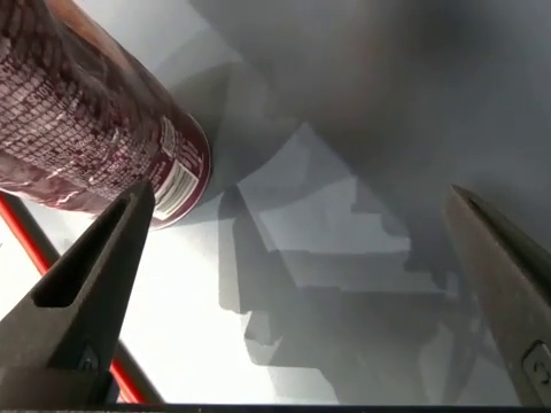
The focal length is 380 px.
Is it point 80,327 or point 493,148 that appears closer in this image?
point 80,327

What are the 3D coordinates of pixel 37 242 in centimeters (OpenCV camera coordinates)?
(-12.5, 1.9, 19.4)

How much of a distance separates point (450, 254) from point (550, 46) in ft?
0.433

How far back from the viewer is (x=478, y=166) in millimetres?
197

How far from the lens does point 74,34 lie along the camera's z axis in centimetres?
9.9

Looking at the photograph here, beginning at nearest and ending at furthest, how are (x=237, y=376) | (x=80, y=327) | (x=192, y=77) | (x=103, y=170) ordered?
(x=80, y=327)
(x=103, y=170)
(x=237, y=376)
(x=192, y=77)

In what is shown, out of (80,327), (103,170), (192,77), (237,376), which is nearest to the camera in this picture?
(80,327)

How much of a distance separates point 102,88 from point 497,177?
7.42 inches

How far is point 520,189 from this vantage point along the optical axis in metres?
0.193

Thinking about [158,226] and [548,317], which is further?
[158,226]

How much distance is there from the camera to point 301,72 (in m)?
0.213

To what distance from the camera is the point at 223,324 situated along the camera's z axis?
18.5 centimetres

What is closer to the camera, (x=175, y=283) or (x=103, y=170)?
(x=103, y=170)

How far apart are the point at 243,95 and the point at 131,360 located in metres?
0.151

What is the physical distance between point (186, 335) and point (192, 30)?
172 mm

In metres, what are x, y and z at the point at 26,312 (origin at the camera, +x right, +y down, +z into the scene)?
(-0.049, 0.021, 0.073)

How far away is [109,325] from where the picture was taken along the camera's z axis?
0.088 m

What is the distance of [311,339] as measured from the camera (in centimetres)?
18.2

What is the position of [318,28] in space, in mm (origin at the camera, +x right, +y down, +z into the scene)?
(25, -104, 218)

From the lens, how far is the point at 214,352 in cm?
18.3

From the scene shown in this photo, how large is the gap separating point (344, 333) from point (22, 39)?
0.166 m

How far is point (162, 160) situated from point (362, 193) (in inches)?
4.05

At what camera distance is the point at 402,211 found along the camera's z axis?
19.4 cm
